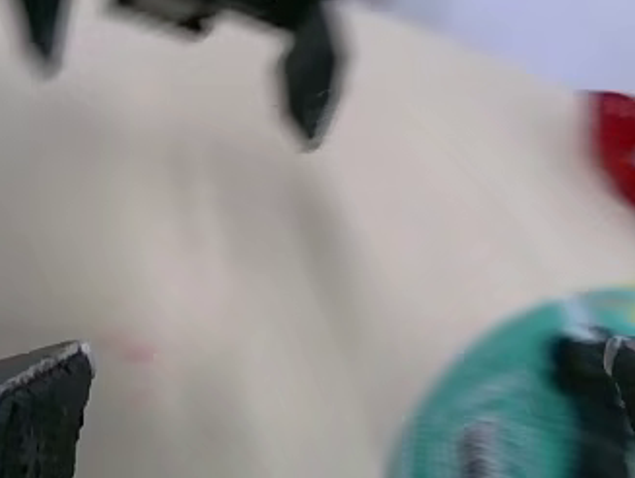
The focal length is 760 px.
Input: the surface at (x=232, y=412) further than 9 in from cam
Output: Yep.
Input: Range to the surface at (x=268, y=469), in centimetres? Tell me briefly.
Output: The depth of the surface at (x=268, y=469) is 28.8 cm.
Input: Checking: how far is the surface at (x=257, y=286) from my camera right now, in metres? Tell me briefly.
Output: The estimated depth of the surface at (x=257, y=286) from the camera is 0.370 m.
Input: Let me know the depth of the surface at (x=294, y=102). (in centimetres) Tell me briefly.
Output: From the lens, the surface at (x=294, y=102) is about 25.5 cm away.
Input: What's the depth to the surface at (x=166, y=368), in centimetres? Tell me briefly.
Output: The distance from the camera to the surface at (x=166, y=368) is 30.4 cm.
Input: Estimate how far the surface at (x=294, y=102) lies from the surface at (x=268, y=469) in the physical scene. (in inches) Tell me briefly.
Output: The distance of the surface at (x=268, y=469) from the surface at (x=294, y=102) is about 5.5 in.
